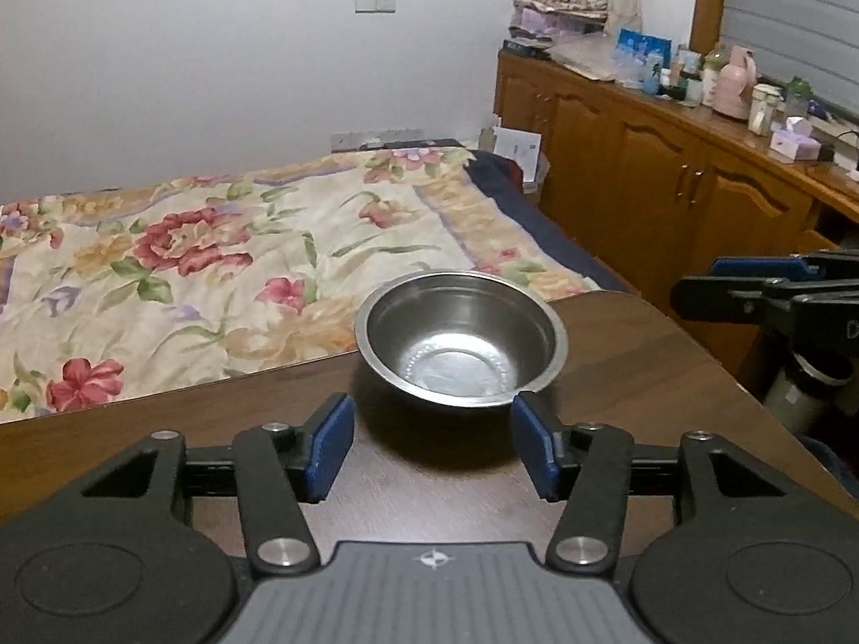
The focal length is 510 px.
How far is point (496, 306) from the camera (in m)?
0.354
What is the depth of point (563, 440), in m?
0.103
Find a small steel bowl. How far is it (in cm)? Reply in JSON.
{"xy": [462, 346], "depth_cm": 35.5}
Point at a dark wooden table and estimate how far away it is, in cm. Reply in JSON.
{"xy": [93, 446], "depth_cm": 24.6}
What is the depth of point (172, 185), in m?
1.172
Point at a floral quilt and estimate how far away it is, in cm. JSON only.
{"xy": [196, 252], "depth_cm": 93.0}
